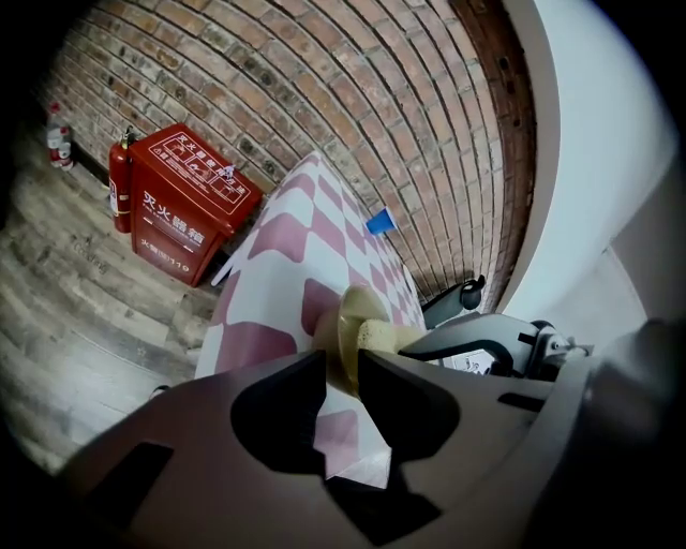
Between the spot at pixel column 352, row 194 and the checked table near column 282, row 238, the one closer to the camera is the checked table near column 282, row 238.
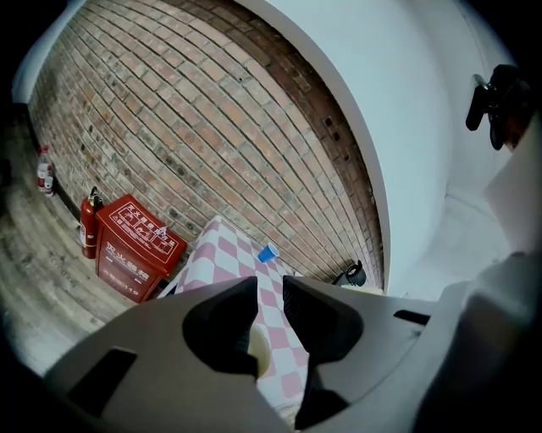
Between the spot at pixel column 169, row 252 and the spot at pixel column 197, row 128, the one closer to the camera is the spot at pixel column 197, row 128.
